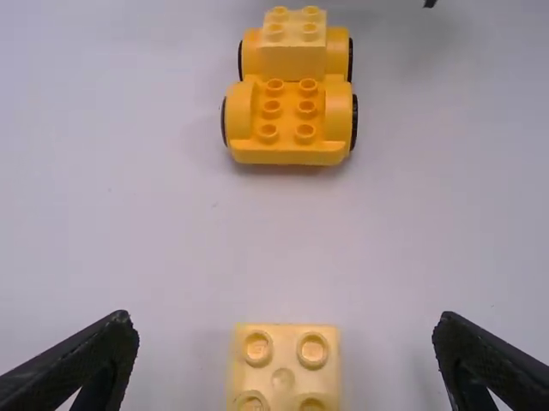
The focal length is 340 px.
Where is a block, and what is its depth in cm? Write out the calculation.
Position in the image: (287, 377)
Edges: (227, 366), (340, 366)
Size in the image = 340 - 227 = 113 px
Physical size ≈ 3.3 cm
Distance from the camera = focal length · physical size / size in the image = 340 · 3.3 / 113 = 9.9 cm
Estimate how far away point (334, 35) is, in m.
0.167
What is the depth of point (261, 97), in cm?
16.1
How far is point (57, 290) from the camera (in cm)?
13.5
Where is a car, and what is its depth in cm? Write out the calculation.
Position in the image: (291, 145)
Edges: (230, 86), (352, 86)
Size in the image = 352 - 230 = 122 px
Physical size ≈ 5.5 cm
Distance from the camera = focal length · physical size / size in the image = 340 · 5.5 / 122 = 15.3 cm
